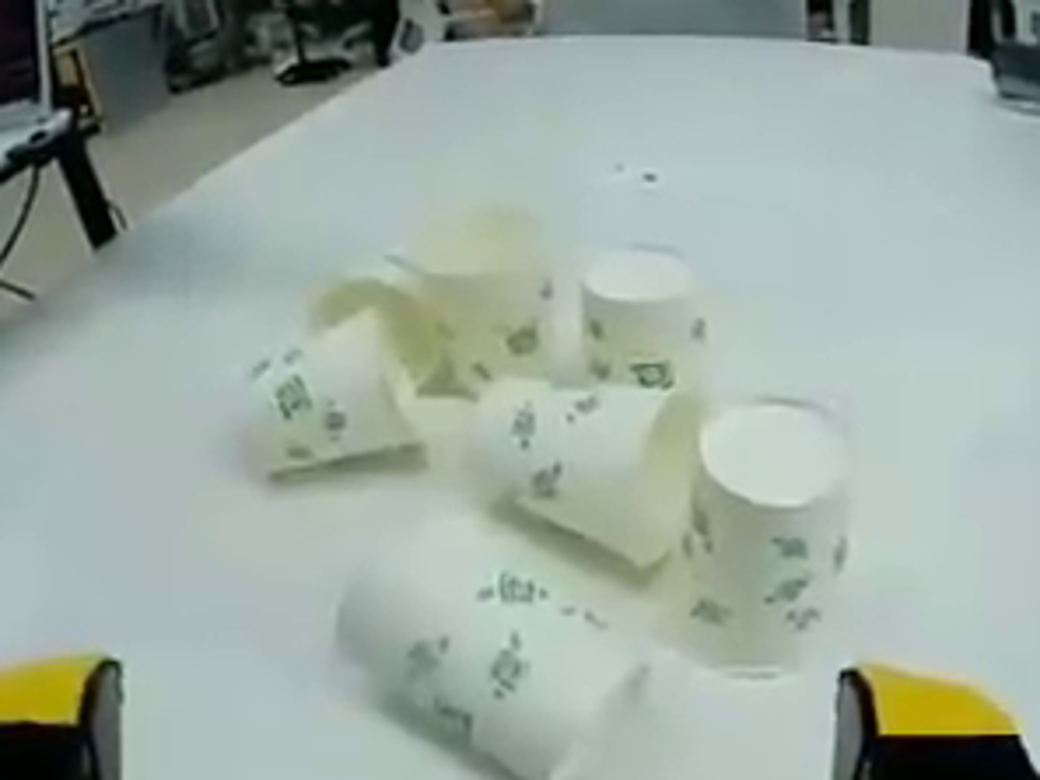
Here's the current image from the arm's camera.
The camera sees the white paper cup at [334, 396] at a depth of 13.5 inches.
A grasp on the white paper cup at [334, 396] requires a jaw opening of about 3.0 inches.
